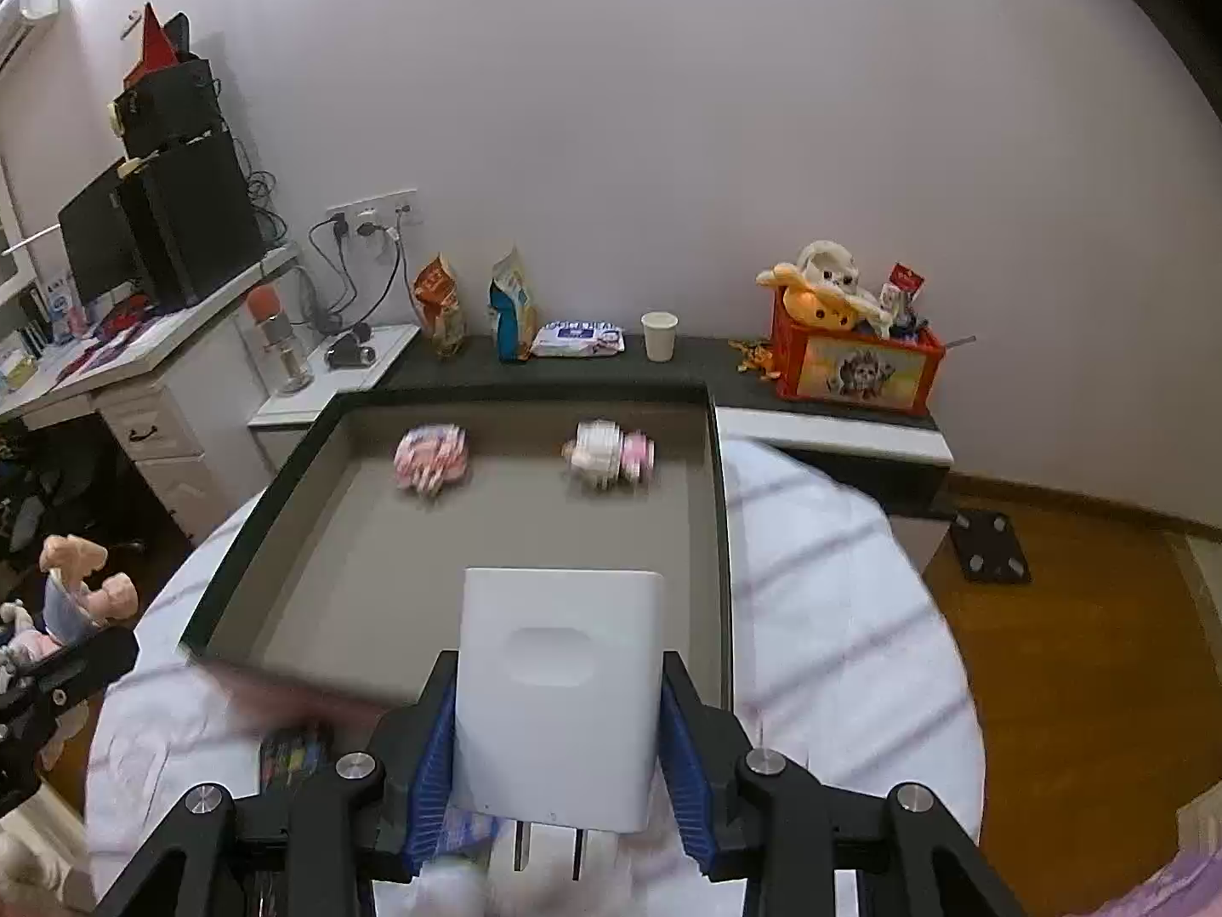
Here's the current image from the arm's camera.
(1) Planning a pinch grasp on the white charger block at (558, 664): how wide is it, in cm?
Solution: 3.8 centimetres
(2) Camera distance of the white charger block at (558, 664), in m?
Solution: 0.093 metres
